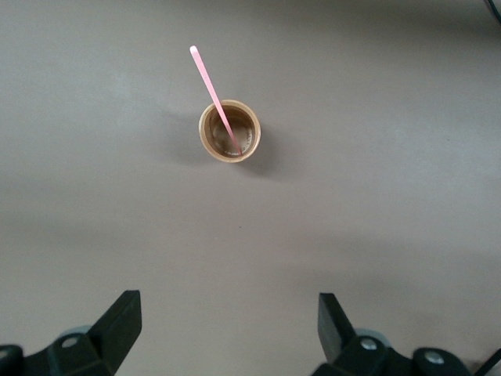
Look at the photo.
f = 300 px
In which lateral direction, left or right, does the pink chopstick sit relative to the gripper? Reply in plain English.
Left, no doubt.
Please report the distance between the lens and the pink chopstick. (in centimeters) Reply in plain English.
31.0cm from the camera.
